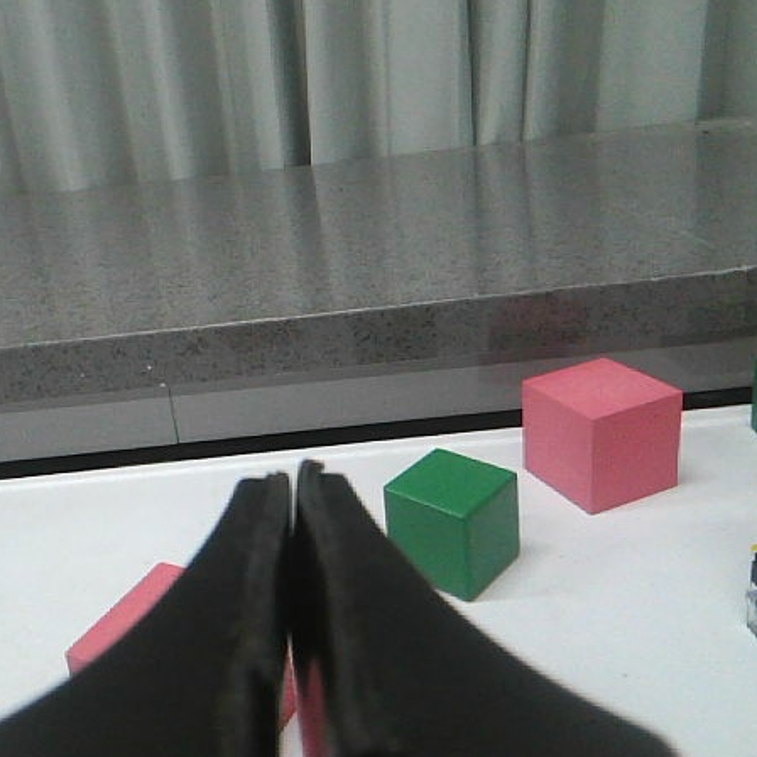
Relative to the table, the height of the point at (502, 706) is 8.9 inches.
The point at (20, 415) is 1.7 inches above the table.
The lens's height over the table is 10.9 inches.
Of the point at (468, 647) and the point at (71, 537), the point at (468, 647) is higher.
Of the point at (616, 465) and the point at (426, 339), the point at (616, 465) is lower.
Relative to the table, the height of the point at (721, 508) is 0.0 inches.
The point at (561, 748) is 9.0 inches above the table.
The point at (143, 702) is 9.0 inches above the table.
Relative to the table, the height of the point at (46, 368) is 3.1 inches.
